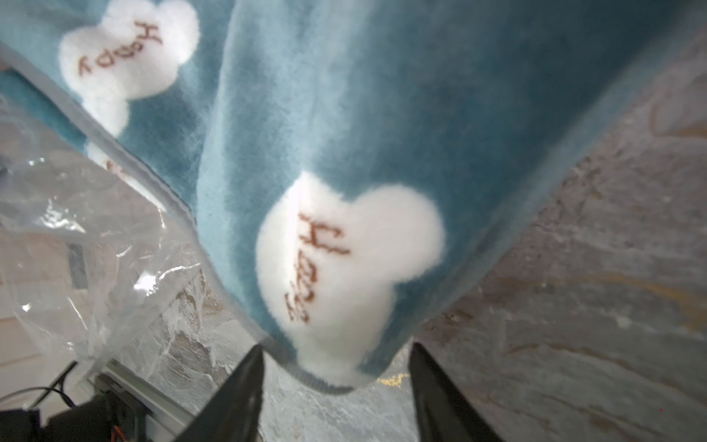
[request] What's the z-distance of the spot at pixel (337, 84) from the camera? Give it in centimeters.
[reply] 5.7 centimeters.
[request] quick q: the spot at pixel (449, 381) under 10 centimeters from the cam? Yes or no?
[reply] Yes.
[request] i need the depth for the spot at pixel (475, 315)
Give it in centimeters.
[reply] 10.0 centimeters.
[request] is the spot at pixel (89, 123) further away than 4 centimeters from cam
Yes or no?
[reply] Yes.
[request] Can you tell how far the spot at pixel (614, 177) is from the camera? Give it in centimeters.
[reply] 7.8 centimeters.
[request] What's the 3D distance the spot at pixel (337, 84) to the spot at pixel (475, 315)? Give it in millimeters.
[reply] 95 millimeters.
